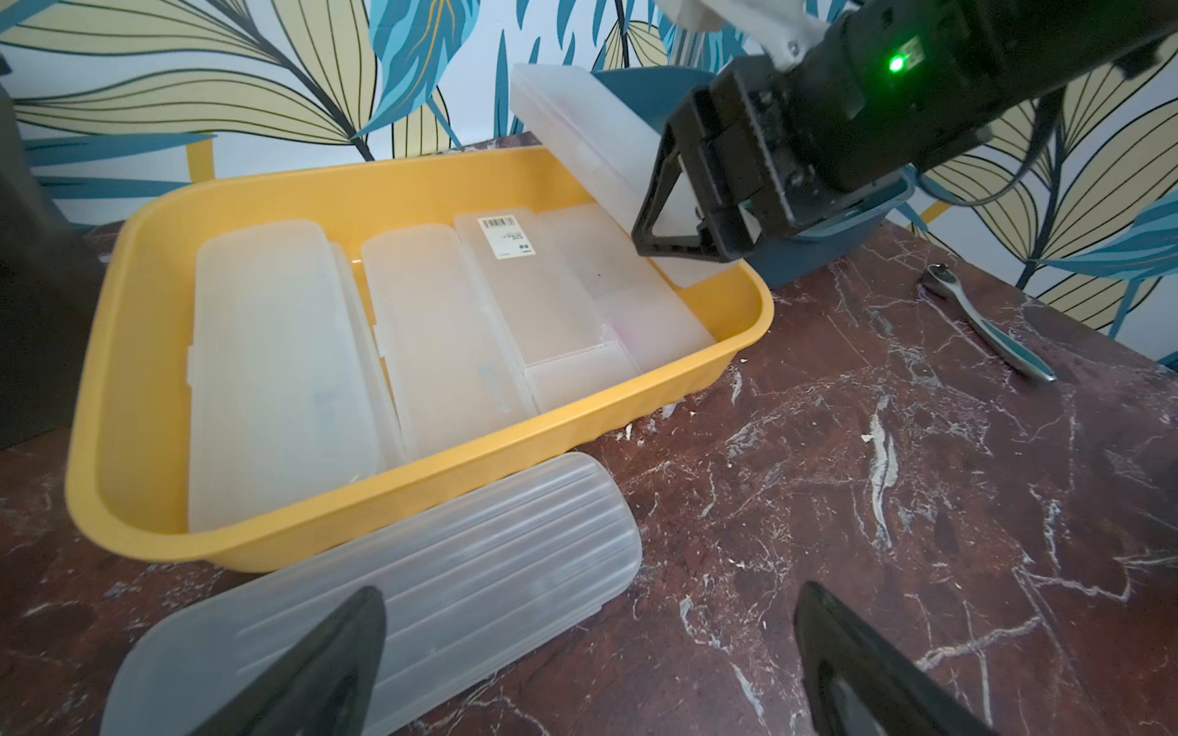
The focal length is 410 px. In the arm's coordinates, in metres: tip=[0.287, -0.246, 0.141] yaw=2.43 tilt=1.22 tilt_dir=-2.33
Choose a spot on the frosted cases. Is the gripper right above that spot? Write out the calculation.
Frosted cases: at (274, 357)
Going straight down, the gripper lands at: (546, 686)
Offset right in the picture ~ -0.158 m
Offset up in the picture ~ 0.125 m
Picture right, in the arm's axes = (cos(yaw), sin(yaw)) = (cos(2.43), sin(2.43)) = (-0.757, 0.653)
Picture up, in the arm's axes = (-sin(yaw), cos(yaw)) = (-0.653, -0.757)
Move = offset right * picture right + offset up * picture up = -0.158 * (-0.757, 0.653) + 0.125 * (-0.653, -0.757) = (0.038, -0.198) m
New position = tip + move = (0.287, -0.246) + (0.038, -0.198) = (0.325, -0.444) m
Distance to move = sqrt(0.038**2 + (-0.198)**2) = 0.202 m
Lined up (within 0.02 m)? 0.202 >= 0.02, so no
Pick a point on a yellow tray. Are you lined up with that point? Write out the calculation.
Yellow tray: at (115, 394)
Going straight down, the gripper lands at: (546, 686)
Offset right in the picture ~ -0.195 m
Offset up in the picture ~ 0.083 m
Picture right, in the arm's axes = (cos(yaw), sin(yaw)) = (cos(2.43), sin(2.43)) = (-0.757, 0.653)
Picture up, in the arm's axes = (-sin(yaw), cos(yaw)) = (-0.653, -0.757)
Move = offset right * picture right + offset up * picture up = -0.195 * (-0.757, 0.653) + 0.083 * (-0.653, -0.757) = (0.093, -0.190) m
New position = tip + move = (0.287, -0.246) + (0.093, -0.190) = (0.380, -0.436) m
Distance to move = sqrt(0.093**2 + (-0.190)**2) = 0.212 m
Lined up (within 0.02 m)? 0.212 >= 0.02, so no
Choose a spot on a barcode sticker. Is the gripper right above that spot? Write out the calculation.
Barcode sticker: at (507, 237)
Going straight down, the gripper lands at: (546, 686)
Offset right in the picture ~ -0.054 m
Offset up in the picture ~ 0.277 m
Picture right, in the arm's axes = (cos(yaw), sin(yaw)) = (cos(2.43), sin(2.43)) = (-0.757, 0.653)
Picture up, in the arm's axes = (-sin(yaw), cos(yaw)) = (-0.653, -0.757)
Move = offset right * picture right + offset up * picture up = -0.054 * (-0.757, 0.653) + 0.277 * (-0.653, -0.757) = (-0.140, -0.245) m
New position = tip + move = (0.287, -0.246) + (-0.140, -0.245) = (0.147, -0.491) m
Distance to move = sqrt((-0.140)**2 + (-0.245)**2) = 0.282 m
Lined up (within 0.02 m)? 0.282 >= 0.02, so no
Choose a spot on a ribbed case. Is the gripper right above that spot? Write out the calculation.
Ribbed case: at (415, 559)
Going straight down, the gripper lands at: (546, 686)
Offset right in the picture ~ -0.068 m
Offset up in the picture ~ 0.043 m
Picture right, in the arm's axes = (cos(yaw), sin(yaw)) = (cos(2.43), sin(2.43)) = (-0.757, 0.653)
Picture up, in the arm's axes = (-sin(yaw), cos(yaw)) = (-0.653, -0.757)
Move = offset right * picture right + offset up * picture up = -0.068 * (-0.757, 0.653) + 0.043 * (-0.653, -0.757) = (0.023, -0.077) m
New position = tip + move = (0.287, -0.246) + (0.023, -0.077) = (0.310, -0.323) m
Distance to move = sqrt(0.023**2 + (-0.077)**2) = 0.080 m
Lined up (within 0.02 m)? 0.080 >= 0.02, so no
